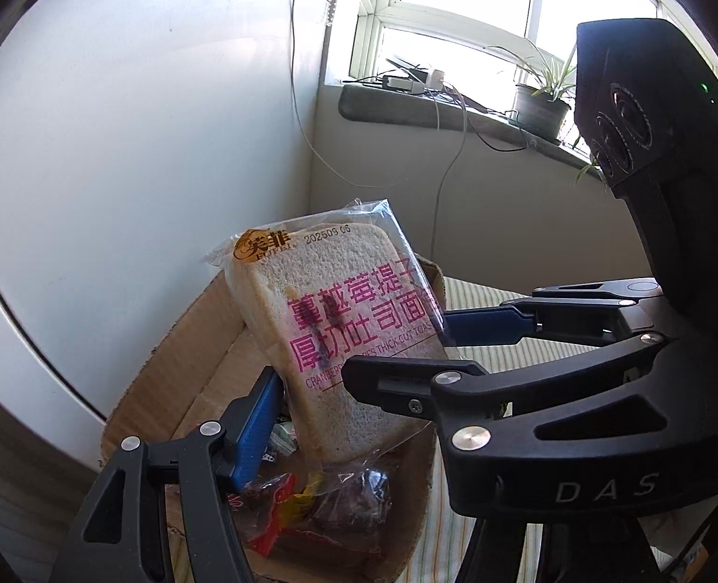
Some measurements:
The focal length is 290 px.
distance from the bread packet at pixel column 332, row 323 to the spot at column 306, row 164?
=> Roughly 54.2 centimeters in a straight line.
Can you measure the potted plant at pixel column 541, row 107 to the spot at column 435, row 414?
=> It's about 71.8 centimeters.
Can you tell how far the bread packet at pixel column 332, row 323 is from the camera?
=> 11.6 centimeters.
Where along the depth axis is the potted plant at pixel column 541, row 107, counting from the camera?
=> Close to 46.2 centimeters.
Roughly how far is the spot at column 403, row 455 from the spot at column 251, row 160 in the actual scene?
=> Somewhere around 36.0 centimeters.
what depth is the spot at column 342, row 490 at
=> 12.5 centimeters or so.
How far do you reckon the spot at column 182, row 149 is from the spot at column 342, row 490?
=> It's about 27.1 centimeters.
